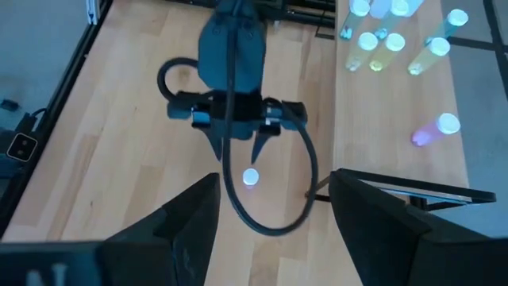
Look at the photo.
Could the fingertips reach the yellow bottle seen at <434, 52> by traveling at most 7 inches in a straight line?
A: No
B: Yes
A: No
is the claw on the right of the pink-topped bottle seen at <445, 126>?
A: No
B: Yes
A: No
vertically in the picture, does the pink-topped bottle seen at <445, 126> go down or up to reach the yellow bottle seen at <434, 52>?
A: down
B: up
B: up
